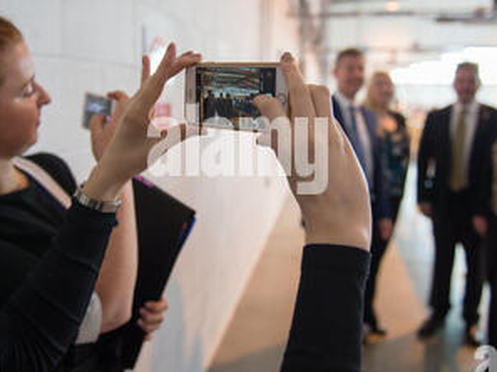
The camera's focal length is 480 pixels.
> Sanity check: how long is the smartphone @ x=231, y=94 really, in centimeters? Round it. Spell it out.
Fifteen centimetres.
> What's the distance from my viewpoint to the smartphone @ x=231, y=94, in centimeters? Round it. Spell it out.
Seventy-three centimetres.
